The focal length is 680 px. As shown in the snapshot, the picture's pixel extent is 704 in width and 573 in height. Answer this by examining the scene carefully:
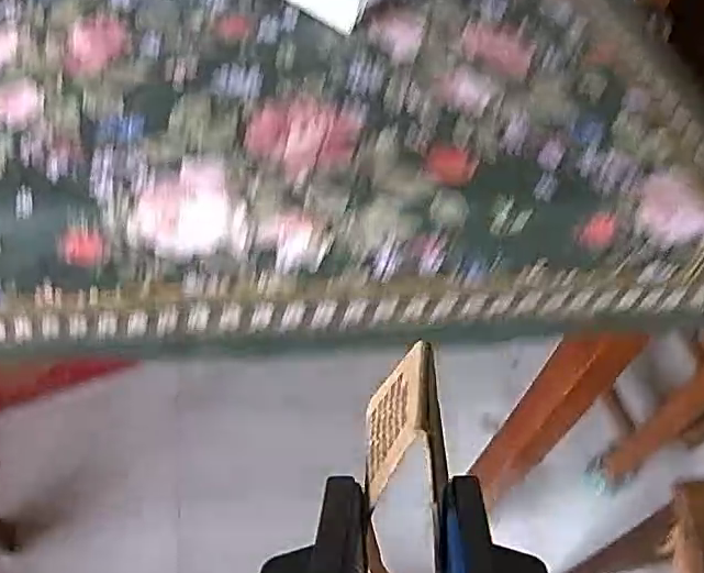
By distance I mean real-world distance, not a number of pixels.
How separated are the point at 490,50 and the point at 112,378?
83.9cm

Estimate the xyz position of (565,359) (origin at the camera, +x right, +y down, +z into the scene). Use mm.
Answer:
(183, 62, 560)

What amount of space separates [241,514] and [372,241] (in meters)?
0.726

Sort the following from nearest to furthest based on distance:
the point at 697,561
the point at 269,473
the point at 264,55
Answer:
the point at 264,55 → the point at 697,561 → the point at 269,473

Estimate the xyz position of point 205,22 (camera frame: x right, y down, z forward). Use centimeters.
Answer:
(-9.5, -16.9, 40.3)

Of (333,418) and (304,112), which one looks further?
(333,418)

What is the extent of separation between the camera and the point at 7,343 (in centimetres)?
36.1

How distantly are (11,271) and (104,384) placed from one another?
0.772m

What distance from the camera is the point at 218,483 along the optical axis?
96.2 cm

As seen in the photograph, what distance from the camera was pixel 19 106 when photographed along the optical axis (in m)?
0.339

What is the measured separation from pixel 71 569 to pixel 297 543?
336 mm

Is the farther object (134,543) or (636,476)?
(636,476)

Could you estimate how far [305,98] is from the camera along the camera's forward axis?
1.190ft

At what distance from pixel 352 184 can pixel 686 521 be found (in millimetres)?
453

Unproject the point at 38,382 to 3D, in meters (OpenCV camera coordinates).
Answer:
(-0.486, 0.140, 0.958)

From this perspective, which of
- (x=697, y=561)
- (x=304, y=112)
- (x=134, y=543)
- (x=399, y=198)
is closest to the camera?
(x=399, y=198)

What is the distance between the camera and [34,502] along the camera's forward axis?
35.41 inches

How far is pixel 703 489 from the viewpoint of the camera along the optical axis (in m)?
0.551

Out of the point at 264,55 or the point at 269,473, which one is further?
the point at 269,473

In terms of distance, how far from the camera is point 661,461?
3.493 feet

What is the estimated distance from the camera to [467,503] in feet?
0.352

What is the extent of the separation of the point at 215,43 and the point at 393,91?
11.4 cm

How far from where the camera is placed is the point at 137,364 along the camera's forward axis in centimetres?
106.2
